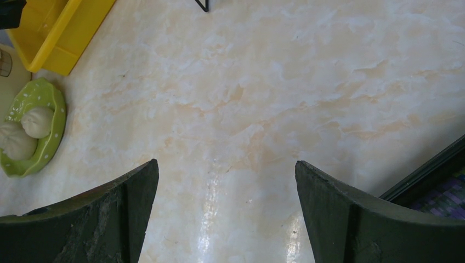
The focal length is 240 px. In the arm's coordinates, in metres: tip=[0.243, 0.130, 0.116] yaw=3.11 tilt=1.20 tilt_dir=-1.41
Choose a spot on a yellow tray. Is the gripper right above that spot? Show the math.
Yellow tray: at (60, 23)
Spot straight below the gripper: (275, 179)
Error right in the picture ≈ -0.331 m
Error up in the picture ≈ 0.265 m
Picture right, in the arm's axes = (cos(yaw), sin(yaw)) = (cos(3.11), sin(3.11)) = (-1.000, 0.032)
Picture up, in the arm's axes = (-sin(yaw), cos(yaw)) = (-0.032, -1.000)
Move = error right * picture right + error up * picture up = -0.331 * (-1.000, 0.032) + 0.265 * (-0.032, -1.000) = (0.323, -0.276) m
New position = tip + move = (0.243, 0.130) + (0.323, -0.276) = (0.566, -0.146) m
Distance to move = sqrt(0.323^2 + (-0.276)^2) = 0.425 m
Lined up (within 0.02 m)? 0.425 >= 0.02, so no
